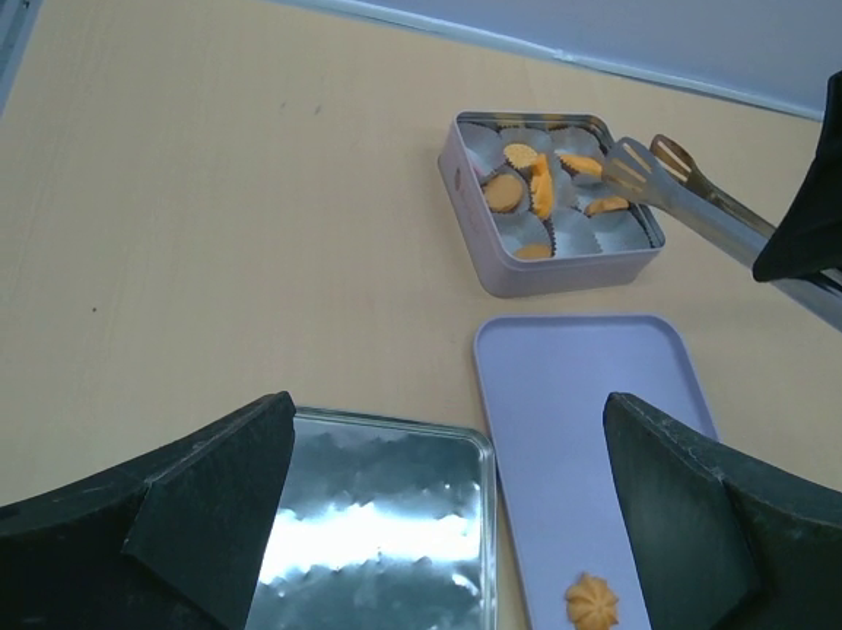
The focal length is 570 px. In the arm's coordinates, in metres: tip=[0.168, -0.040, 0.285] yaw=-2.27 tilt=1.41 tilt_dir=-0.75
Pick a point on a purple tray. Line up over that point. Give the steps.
Purple tray: pixel (549, 369)
Where the gripper would land: (341, 562)
Error right in the image ≈ 0.164 m
Error up in the image ≈ 0.169 m
Image right, in the arm's axes = (cos(yaw), sin(yaw)) = (cos(-2.27), sin(-2.27)) = (-0.644, -0.765)
Image up, in the arm's axes = (-sin(yaw), cos(yaw)) = (0.765, -0.644)
Move = error right * image right + error up * image up = 0.164 * (-0.644, -0.765) + 0.169 * (0.765, -0.644) = (0.024, -0.234) m
Target = tip + move = (0.168, -0.040) + (0.024, -0.234) = (0.192, -0.274) m
Distance to move = sqrt(0.024^2 + (-0.234)^2) = 0.235 m
Lined up before the move (within 0.02 m)? 0.235 >= 0.02, so no
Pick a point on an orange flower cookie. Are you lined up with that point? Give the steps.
Orange flower cookie: pixel (591, 601)
Where the gripper would land: (341, 562)
Error right in the image ≈ 0.181 m
Error up in the image ≈ -0.020 m
Image right, in the arm's axes = (cos(yaw), sin(yaw)) = (cos(-2.27), sin(-2.27)) = (-0.644, -0.765)
Image up, in the arm's axes = (-sin(yaw), cos(yaw)) = (0.765, -0.644)
Move = error right * image right + error up * image up = 0.181 * (-0.644, -0.765) + (-0.020) * (0.765, -0.644) = (-0.132, -0.126) m
Target = tip + move = (0.168, -0.040) + (-0.132, -0.126) = (0.036, -0.166) m
Distance to move = sqrt((-0.132)^2 + (-0.126)^2) = 0.182 m
Lined up (within 0.02 m)? 0.182 >= 0.02, so no
